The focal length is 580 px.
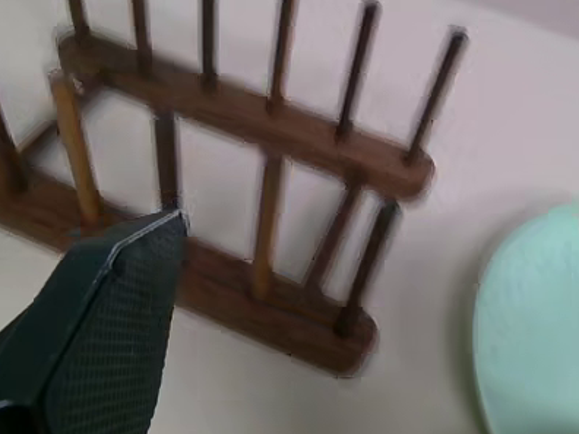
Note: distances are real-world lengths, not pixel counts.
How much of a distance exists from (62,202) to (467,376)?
0.604ft

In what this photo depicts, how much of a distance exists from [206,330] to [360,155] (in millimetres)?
113

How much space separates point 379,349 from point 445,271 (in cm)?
5.4

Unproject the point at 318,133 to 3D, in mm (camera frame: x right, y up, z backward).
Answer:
(15, 43, -295)

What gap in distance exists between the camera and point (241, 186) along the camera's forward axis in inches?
11.24

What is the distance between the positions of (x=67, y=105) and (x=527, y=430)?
204 mm

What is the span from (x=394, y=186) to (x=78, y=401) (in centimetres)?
23.8

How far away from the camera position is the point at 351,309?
22.1 centimetres

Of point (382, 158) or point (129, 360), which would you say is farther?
point (382, 158)

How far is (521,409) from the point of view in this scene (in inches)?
8.78

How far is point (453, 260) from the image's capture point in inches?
10.72

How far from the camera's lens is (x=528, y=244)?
26.5cm

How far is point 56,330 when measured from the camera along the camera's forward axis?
6.6 cm

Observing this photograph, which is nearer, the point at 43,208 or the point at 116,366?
the point at 116,366

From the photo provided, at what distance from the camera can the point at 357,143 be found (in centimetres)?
28.9

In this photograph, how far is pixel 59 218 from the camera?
0.246 meters

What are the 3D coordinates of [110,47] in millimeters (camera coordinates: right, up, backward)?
(-98, 93, -319)

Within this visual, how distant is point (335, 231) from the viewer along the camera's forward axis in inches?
10.25

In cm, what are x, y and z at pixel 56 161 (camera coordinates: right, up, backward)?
(-10.9, 2.7, -27.8)

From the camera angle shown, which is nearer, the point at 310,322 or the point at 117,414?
the point at 117,414

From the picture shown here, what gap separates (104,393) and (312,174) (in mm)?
231
